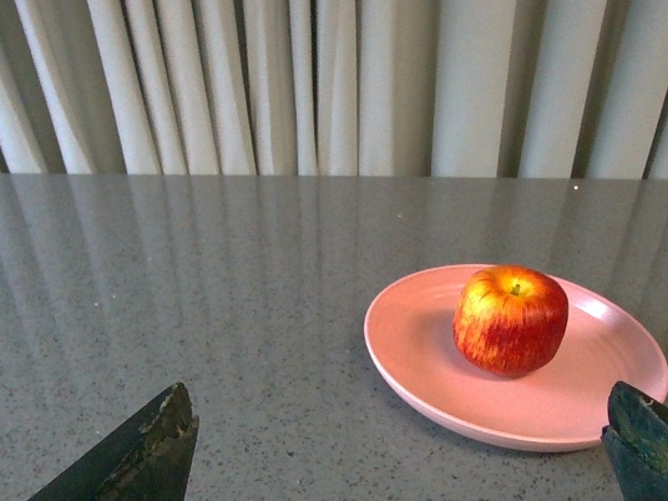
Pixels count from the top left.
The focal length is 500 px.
- the apple at column 510, row 322 → the plate at column 410, row 352 length: 8.0 cm.
- nearer item, the plate vs the apple: The apple.
- estimated width of the apple: 6.7 cm.
